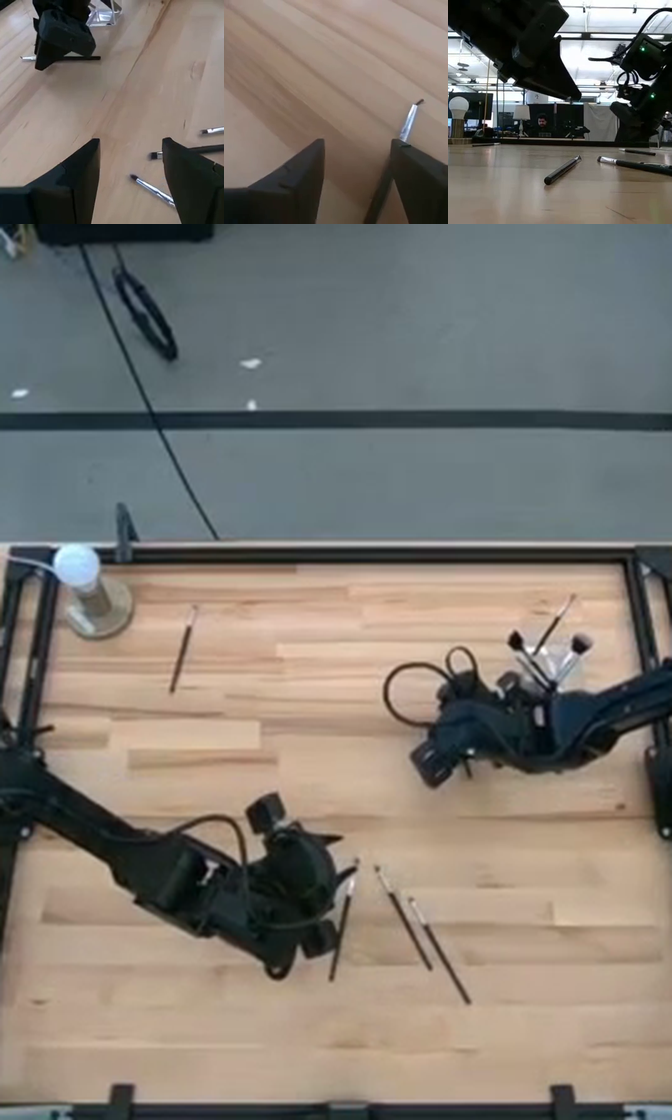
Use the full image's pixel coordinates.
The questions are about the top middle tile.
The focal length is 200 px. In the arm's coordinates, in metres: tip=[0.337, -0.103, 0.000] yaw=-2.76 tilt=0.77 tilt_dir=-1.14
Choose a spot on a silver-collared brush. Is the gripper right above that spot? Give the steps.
Silver-collared brush: at (409, 121)
Where the gripper would land: (358, 153)
Gap right in the picture ≈ 0.033 m
Gap up in the picture ≈ 0.020 m
Picture right, in the arm's axes = (cos(yaw), sin(yaw)) = (cos(-2.76), sin(-2.76)) = (-0.928, -0.372)
Picture up, in the arm's axes = (-sin(yaw), cos(yaw)) = (0.372, -0.928)
Move = gap right · picture right + gap up · picture up = 0.033 · (-0.928, -0.372) + 0.020 · (0.372, -0.928) = (-0.023, -0.031) m
Target = tip + move = (0.337, -0.103) + (-0.023, -0.031) = (0.314, -0.134) m
Length of the move = √((-0.023)² + (-0.031)²) = 0.039 m
Lined up (within 0.02 m)? 0.039 ≥ 0.02, so no
